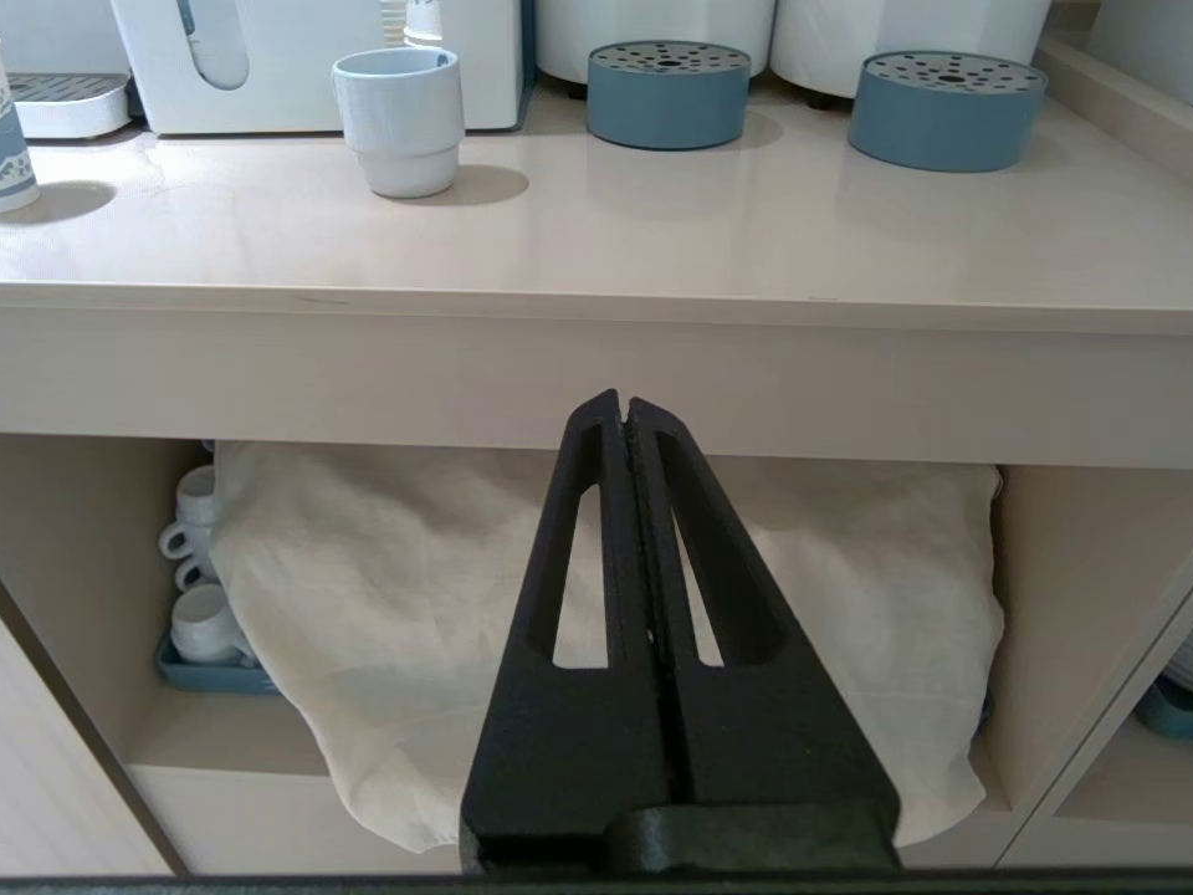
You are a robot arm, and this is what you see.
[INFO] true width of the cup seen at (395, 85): 71 millimetres
